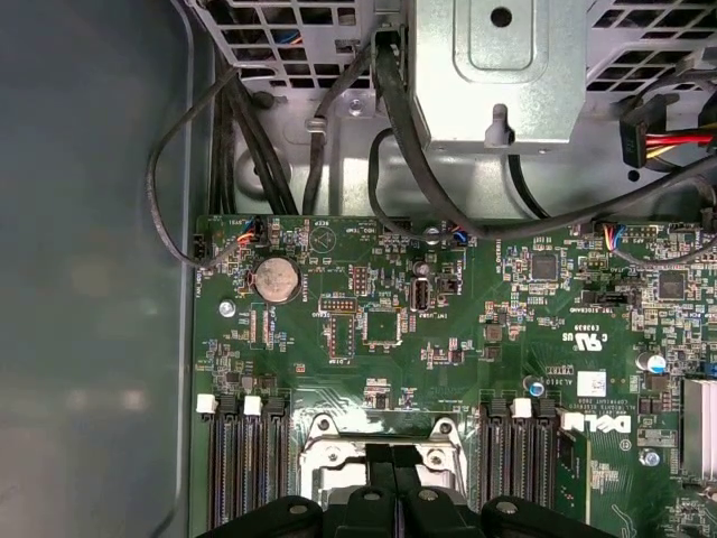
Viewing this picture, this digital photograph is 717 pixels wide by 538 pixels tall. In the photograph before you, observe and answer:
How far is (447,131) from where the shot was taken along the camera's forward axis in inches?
4.89

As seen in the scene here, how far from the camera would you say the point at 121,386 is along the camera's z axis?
155 mm

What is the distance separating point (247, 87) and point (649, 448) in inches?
9.95

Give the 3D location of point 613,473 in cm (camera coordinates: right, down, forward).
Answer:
(11.7, 9.0, 20.0)

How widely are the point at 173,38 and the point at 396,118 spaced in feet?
0.39

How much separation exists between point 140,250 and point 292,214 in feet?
0.25

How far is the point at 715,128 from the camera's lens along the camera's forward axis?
0.489 ft

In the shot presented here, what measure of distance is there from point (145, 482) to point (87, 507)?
0.04 meters

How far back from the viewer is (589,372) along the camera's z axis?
201 mm

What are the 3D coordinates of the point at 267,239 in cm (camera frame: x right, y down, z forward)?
(-4.1, -1.7, 20.6)

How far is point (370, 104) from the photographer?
218 mm

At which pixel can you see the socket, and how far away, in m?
[335, 454], 0.197 m

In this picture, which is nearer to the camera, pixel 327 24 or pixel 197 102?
pixel 327 24

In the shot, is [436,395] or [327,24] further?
[436,395]

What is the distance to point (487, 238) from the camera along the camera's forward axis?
7.54 inches

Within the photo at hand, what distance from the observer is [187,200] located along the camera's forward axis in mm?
202

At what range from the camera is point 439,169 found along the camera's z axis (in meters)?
0.22

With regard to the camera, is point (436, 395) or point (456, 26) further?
point (436, 395)
